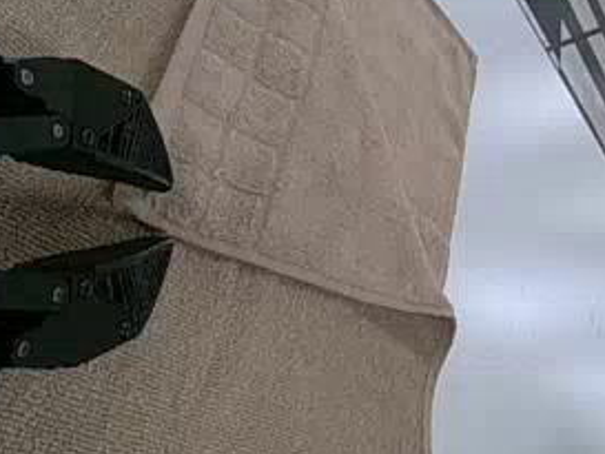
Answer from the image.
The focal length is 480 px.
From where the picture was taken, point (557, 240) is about 55.4 cm away.
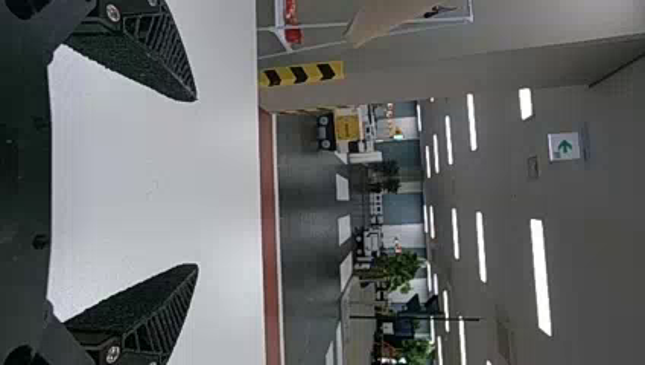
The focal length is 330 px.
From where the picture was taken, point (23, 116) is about 10.0 cm away.
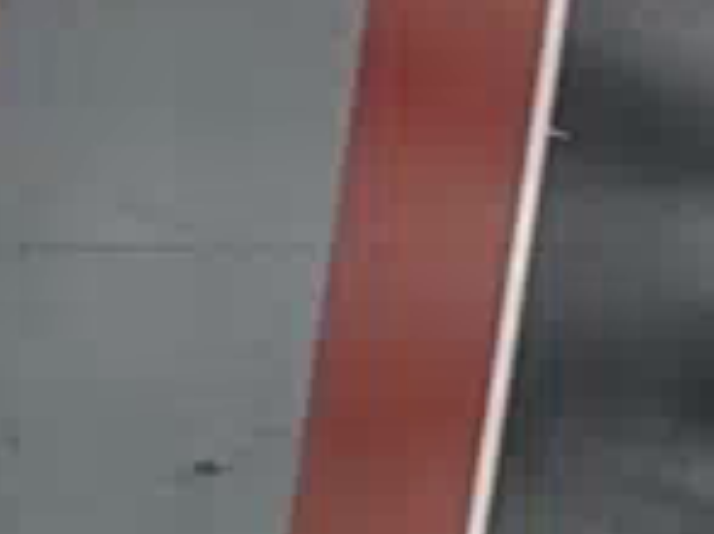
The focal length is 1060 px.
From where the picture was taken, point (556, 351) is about 328.4 cm away.
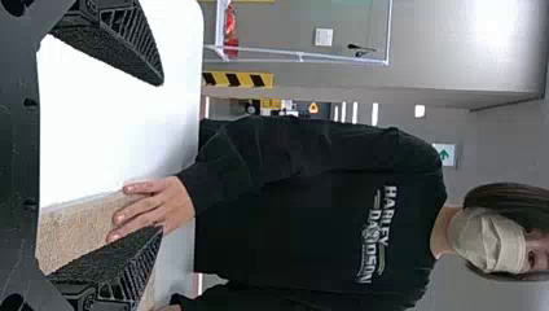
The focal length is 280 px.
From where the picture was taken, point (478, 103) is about 236.1 cm away.
